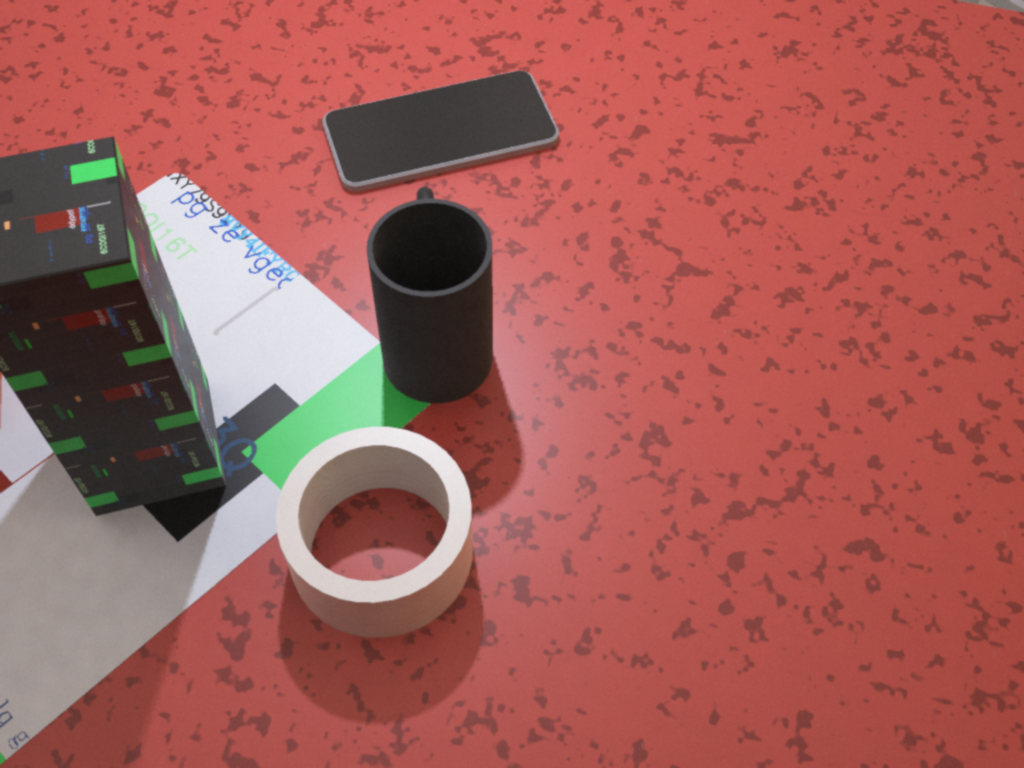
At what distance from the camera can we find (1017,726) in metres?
0.569

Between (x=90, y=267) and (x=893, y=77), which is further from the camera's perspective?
(x=893, y=77)

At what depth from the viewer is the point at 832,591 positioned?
60.7 cm

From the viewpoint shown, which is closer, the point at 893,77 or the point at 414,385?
the point at 414,385

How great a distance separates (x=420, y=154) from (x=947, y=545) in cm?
40.8

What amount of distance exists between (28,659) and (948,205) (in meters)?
0.618

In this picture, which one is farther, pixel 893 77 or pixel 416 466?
pixel 893 77

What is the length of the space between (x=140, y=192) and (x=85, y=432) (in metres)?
0.248

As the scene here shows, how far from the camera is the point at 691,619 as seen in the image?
0.597 meters

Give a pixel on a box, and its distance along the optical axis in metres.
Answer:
(99, 331), 0.499 metres

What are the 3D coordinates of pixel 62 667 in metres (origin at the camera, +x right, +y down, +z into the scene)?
(-0.227, 0.143, 0.578)

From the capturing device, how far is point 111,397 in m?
0.540

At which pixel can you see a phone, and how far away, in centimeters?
(439, 130), 77.5 centimeters

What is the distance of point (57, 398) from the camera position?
0.529 metres

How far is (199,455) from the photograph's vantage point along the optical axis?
602mm

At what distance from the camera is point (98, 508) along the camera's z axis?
61.7 cm

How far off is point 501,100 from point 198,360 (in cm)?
29.0

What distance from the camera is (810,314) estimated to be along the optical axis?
705mm

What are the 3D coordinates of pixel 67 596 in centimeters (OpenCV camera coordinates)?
(-23.3, 11.1, 59.9)
